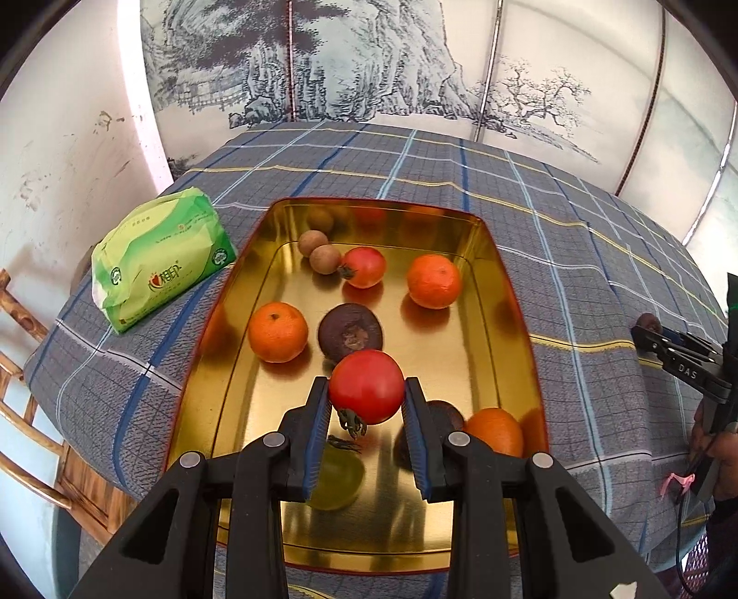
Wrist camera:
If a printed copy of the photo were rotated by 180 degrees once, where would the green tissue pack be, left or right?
Right.
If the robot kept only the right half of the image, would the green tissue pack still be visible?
No.
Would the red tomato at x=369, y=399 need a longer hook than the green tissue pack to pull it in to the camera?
No.
